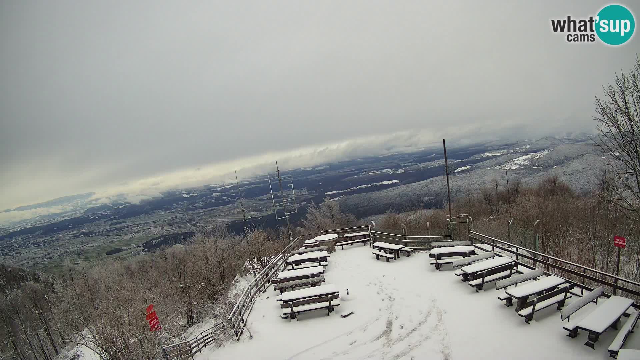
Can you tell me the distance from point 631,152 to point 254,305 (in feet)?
46.2

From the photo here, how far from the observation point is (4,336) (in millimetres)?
32406

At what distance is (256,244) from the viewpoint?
82.0 feet

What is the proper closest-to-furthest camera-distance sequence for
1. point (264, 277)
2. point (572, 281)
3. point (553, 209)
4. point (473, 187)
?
point (572, 281), point (264, 277), point (553, 209), point (473, 187)

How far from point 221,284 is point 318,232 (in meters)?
19.1

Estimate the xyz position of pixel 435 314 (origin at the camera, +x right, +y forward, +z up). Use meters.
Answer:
(3.54, 7.92, -4.14)

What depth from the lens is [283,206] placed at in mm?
18344

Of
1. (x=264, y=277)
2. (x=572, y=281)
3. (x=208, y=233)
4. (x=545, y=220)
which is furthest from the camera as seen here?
(x=208, y=233)

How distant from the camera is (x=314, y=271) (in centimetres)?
1094

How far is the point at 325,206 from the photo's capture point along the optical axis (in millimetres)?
49656

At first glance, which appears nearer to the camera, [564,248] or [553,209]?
[564,248]

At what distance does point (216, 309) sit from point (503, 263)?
15877 mm

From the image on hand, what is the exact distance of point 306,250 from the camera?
1495 cm

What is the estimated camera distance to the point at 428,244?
18.3 m

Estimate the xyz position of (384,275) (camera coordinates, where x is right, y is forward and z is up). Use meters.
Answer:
(2.92, 11.59, -4.28)

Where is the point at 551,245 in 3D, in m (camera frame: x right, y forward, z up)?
(18.20, 20.27, -5.12)

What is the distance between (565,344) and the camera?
5.80 m

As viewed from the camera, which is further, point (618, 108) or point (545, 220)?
point (545, 220)

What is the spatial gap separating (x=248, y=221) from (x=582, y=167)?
3429 inches

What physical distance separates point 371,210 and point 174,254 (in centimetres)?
5268

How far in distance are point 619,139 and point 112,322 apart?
3378cm

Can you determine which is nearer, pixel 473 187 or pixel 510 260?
pixel 510 260

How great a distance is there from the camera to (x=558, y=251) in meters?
18.3
